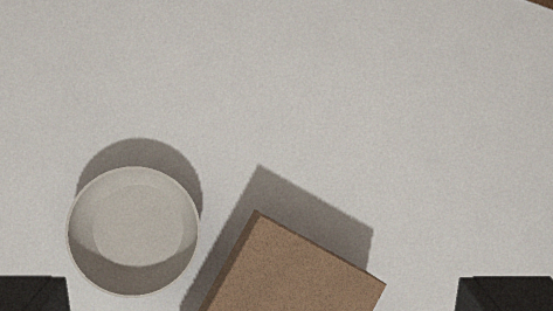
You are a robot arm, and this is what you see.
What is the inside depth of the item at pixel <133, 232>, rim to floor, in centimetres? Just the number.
2.0
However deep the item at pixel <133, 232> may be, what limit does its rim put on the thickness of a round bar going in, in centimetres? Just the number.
8.3
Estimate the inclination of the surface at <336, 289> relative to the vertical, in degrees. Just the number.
90
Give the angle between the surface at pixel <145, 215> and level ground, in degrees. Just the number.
0
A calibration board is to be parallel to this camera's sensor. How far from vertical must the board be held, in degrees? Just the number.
82
